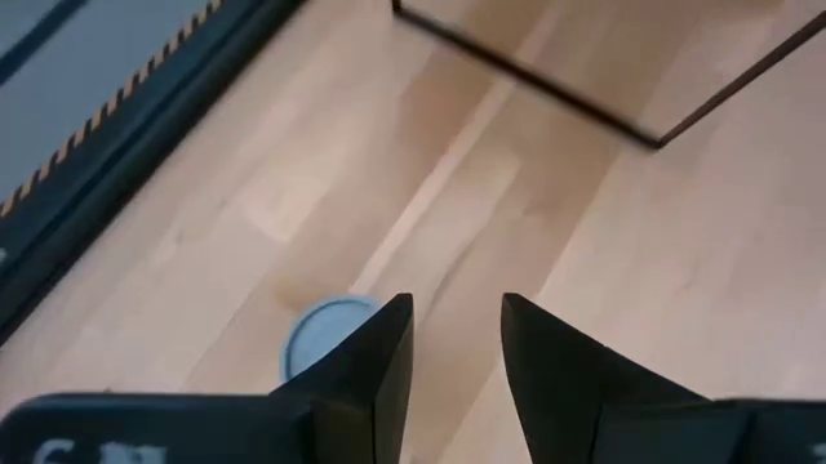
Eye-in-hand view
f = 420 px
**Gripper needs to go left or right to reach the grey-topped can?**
Left.

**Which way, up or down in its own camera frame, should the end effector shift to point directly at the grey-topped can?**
Down.

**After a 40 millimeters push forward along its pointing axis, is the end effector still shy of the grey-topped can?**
Yes.

